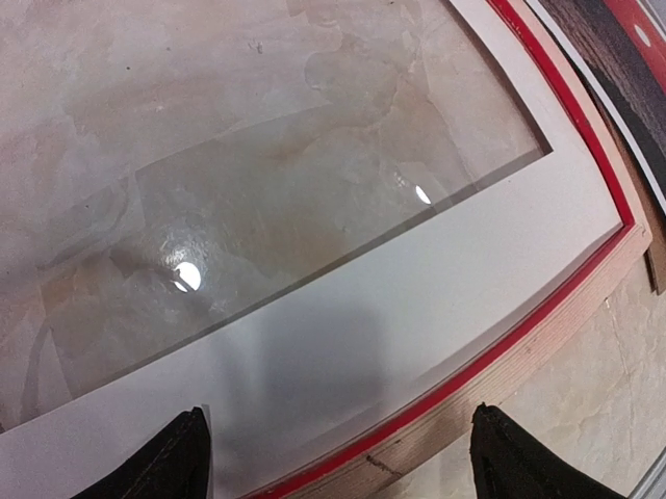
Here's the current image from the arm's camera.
- camera depth of the spot at pixel (545,383): 13.3cm
- greater camera distance (the spot at pixel (267,269), the spot at pixel (475,450)): the spot at pixel (267,269)
- the spot at pixel (300,434) z-depth: 10.8cm
